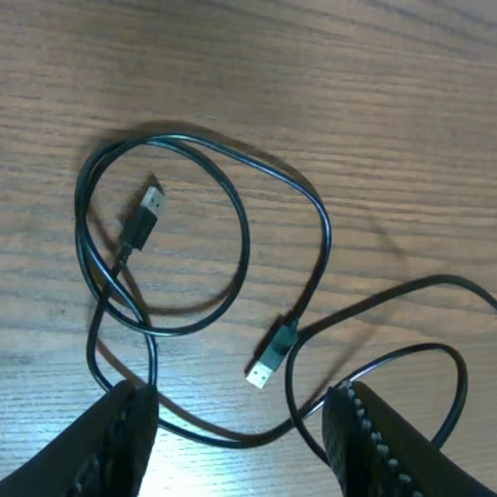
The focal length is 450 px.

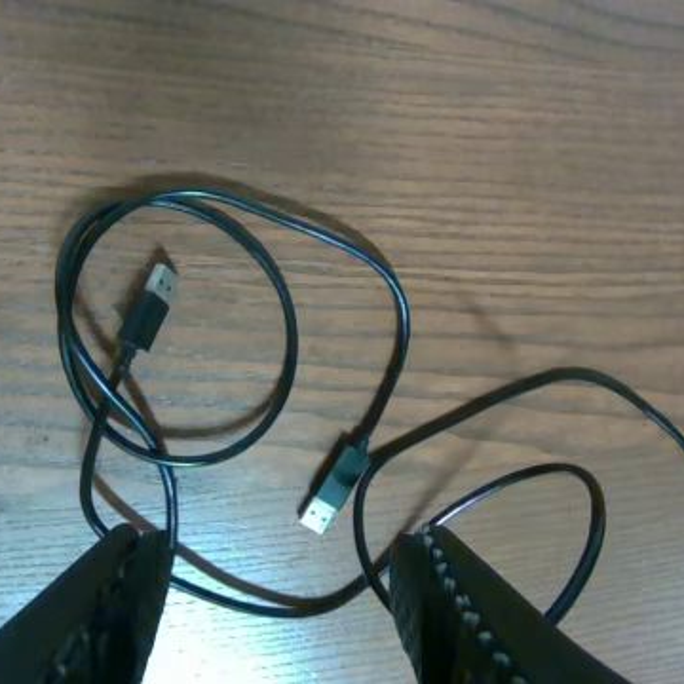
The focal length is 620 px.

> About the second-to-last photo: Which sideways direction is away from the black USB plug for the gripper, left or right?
right
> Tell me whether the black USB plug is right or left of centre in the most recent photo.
left
